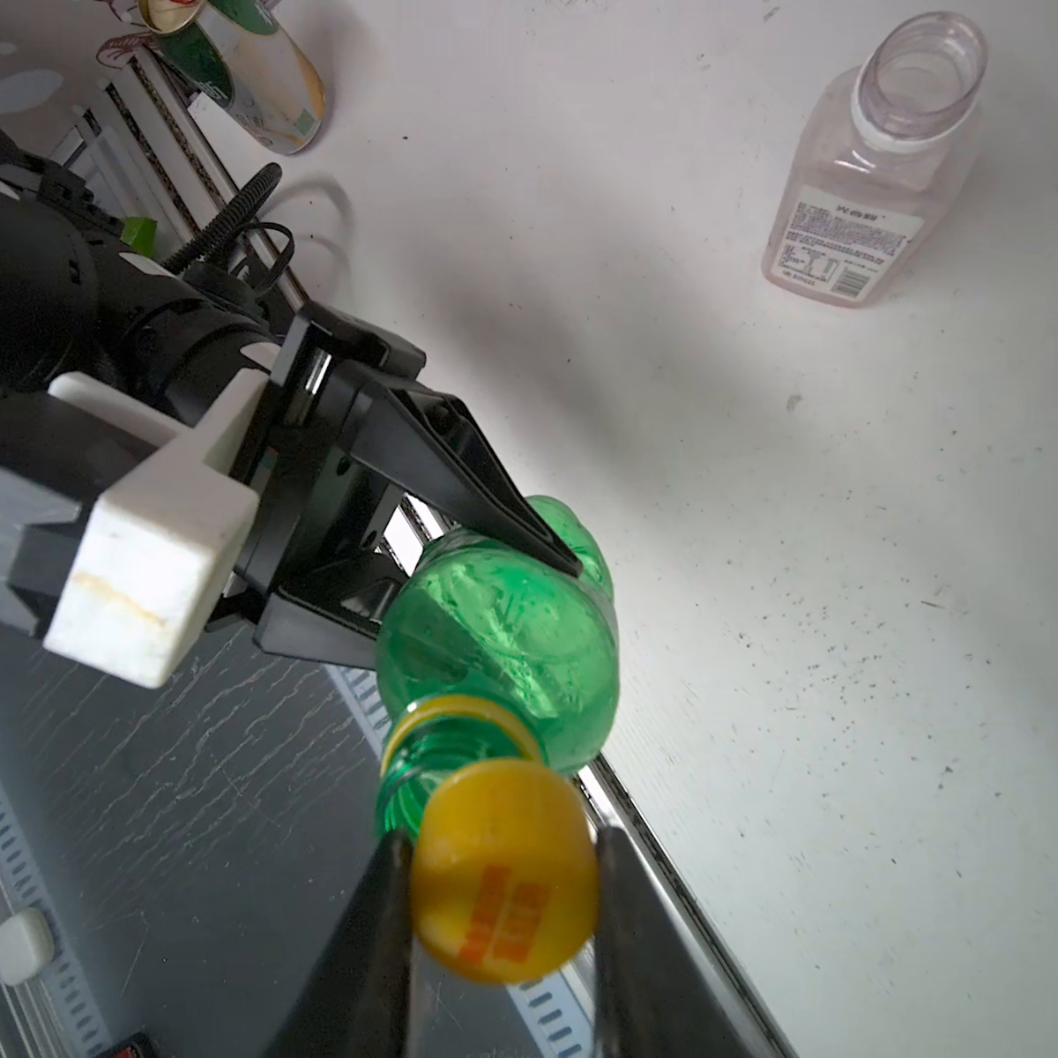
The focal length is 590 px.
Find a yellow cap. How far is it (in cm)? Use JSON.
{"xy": [505, 853], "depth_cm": 8.1}
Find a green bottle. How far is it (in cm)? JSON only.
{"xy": [500, 651], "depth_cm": 14.3}
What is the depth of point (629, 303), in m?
0.385
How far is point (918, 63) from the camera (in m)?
0.207
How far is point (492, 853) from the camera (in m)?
0.081
